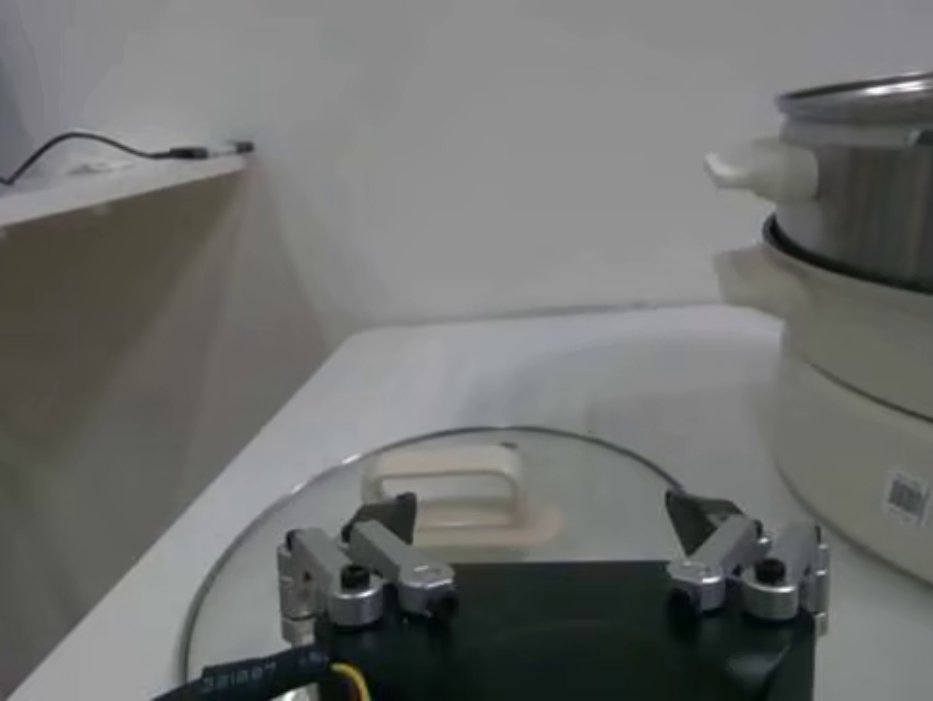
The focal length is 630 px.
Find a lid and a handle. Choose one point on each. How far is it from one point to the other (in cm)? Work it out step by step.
Lid: pixel (490, 473), depth ≈ 30.9 cm
Handle: pixel (768, 168), depth ≈ 29.7 cm
Difference in the image plane ≈ 19.8 cm
Depth difference = 30.9 − 29.7 = 1.2 cm
Straight-line distance = √(difference in the image plane² + depth difference²) = √(19.8² + 1.2²) = 19.8 cm
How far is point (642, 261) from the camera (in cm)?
67.9
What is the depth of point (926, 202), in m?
0.237
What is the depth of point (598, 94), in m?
0.623
